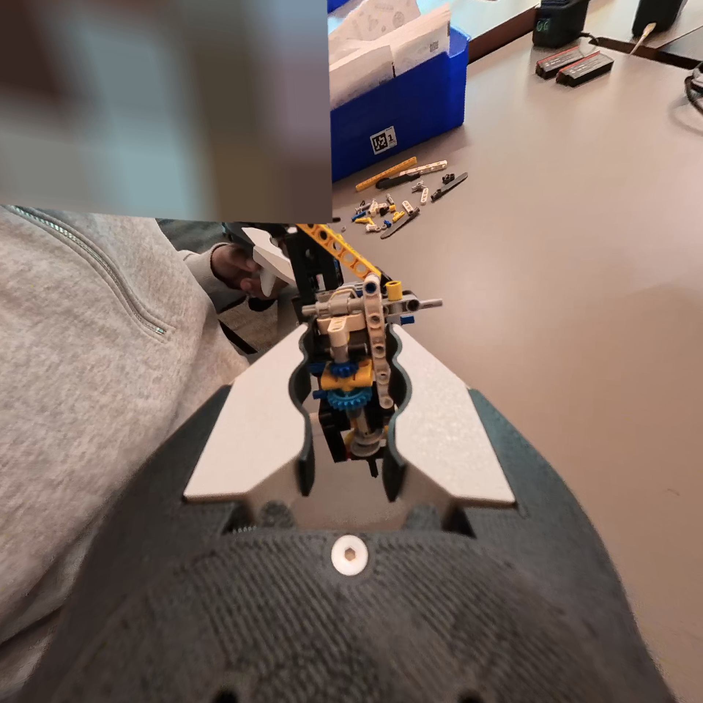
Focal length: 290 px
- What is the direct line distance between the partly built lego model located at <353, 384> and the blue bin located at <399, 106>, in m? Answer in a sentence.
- The distance separating the partly built lego model located at <353, 384> and the blue bin located at <399, 106> is roughly 0.509 m.
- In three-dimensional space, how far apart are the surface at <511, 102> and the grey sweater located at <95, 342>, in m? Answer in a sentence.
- The segment joining the surface at <511, 102> and the grey sweater located at <95, 342> has a length of 0.636 m.
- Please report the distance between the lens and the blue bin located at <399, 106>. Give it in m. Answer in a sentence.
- The z-distance from the camera to the blue bin located at <399, 106> is 0.453 m.
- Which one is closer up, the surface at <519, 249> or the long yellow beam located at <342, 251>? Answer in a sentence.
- From the camera's viewpoint, the closer of the surface at <519, 249> and the long yellow beam located at <342, 251> is the long yellow beam located at <342, 251>.
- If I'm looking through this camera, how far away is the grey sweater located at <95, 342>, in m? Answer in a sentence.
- The distance between the camera and the grey sweater located at <95, 342> comes out to 0.192 m.
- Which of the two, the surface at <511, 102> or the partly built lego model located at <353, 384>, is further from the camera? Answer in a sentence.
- Measured from the camera, the farther of the surface at <511, 102> and the partly built lego model located at <353, 384> is the surface at <511, 102>.
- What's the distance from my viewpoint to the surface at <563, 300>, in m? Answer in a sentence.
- The surface at <563, 300> sits 0.266 m from the camera.
